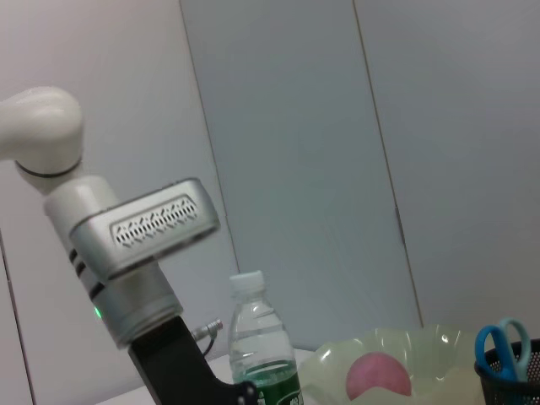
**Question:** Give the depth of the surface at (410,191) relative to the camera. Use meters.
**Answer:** About 0.641 m.

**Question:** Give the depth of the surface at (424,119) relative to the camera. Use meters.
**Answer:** About 0.609 m.

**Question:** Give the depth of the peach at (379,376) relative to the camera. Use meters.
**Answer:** About 0.525 m.

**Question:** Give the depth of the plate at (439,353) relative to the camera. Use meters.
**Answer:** About 0.611 m.

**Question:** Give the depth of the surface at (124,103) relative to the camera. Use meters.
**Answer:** About 0.908 m.

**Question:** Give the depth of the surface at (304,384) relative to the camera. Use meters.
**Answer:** About 0.563 m.

